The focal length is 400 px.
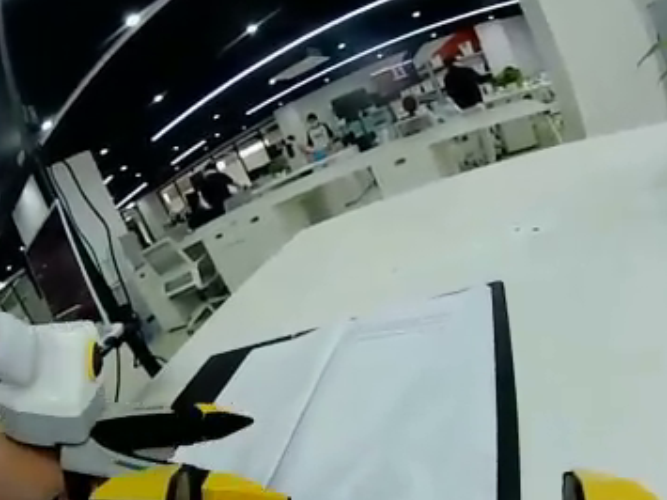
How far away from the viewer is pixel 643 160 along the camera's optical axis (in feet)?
1.99

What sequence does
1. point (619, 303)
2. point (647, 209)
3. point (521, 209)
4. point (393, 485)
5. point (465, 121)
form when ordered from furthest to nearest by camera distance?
point (465, 121) > point (521, 209) > point (647, 209) > point (619, 303) > point (393, 485)

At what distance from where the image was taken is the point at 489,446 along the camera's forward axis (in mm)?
228

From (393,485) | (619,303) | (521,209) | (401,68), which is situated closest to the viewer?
(393,485)

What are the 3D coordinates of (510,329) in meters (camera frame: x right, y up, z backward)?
(0.172, -0.075, -0.354)

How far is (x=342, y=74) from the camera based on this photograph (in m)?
6.11

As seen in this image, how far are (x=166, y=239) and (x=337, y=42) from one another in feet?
14.77

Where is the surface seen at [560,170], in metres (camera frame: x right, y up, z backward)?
(0.490, 0.191, -0.758)

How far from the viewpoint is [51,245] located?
61.5 centimetres

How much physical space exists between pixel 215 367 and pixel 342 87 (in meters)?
6.25

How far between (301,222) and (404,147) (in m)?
1.03

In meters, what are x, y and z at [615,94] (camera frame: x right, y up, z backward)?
(1.882, 1.160, -2.082)

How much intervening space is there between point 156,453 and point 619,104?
3.03m

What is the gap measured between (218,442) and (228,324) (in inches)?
15.91

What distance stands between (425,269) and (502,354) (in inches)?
10.54

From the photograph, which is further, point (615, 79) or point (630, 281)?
point (615, 79)

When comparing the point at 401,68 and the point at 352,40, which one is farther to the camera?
the point at 352,40

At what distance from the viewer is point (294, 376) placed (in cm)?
45.1

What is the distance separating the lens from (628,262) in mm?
354

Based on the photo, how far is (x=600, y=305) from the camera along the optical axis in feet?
1.04

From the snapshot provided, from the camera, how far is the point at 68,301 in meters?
0.66

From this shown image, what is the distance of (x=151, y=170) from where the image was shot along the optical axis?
5781mm

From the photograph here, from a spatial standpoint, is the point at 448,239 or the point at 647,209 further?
the point at 448,239
